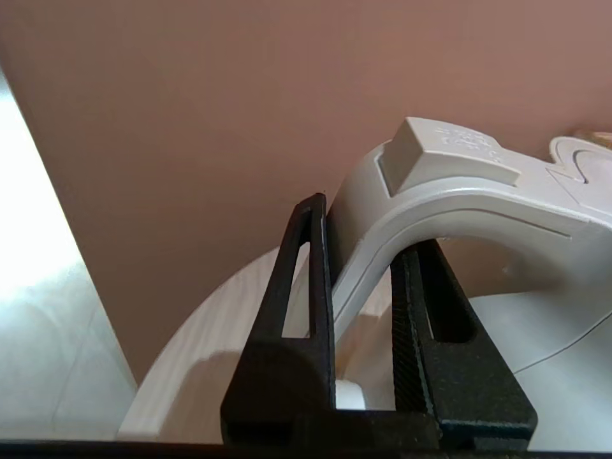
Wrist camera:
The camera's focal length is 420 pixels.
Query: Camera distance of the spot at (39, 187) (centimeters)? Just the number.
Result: 151.1
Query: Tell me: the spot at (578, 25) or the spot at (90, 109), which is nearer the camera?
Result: spot at (578, 25)
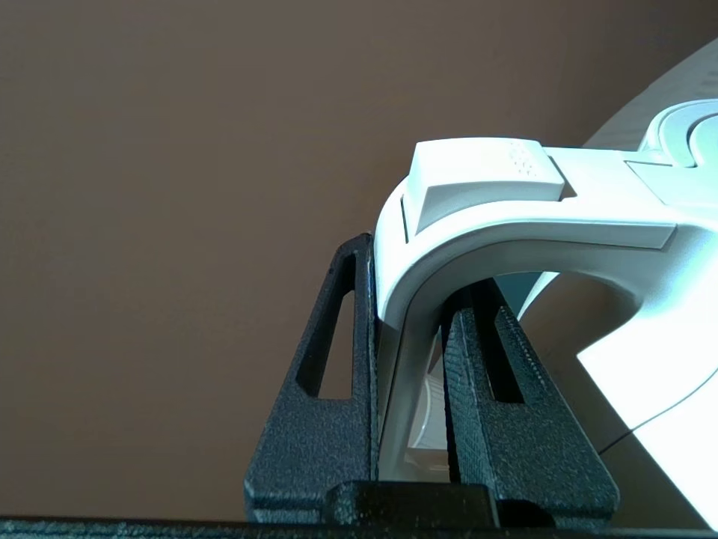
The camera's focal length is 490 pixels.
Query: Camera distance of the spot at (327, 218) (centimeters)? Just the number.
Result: 53.0
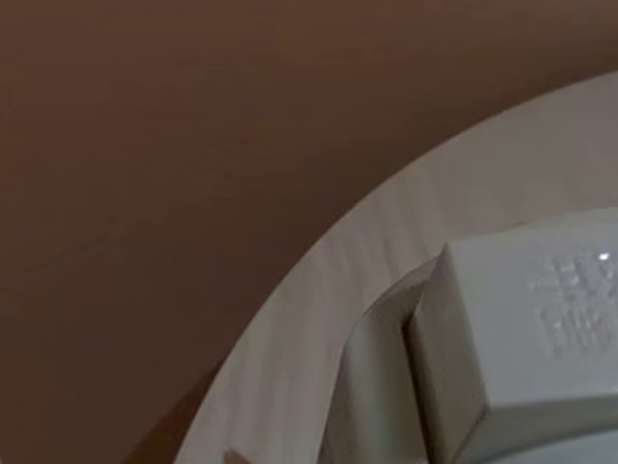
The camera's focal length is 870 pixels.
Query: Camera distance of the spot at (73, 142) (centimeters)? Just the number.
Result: 45.6
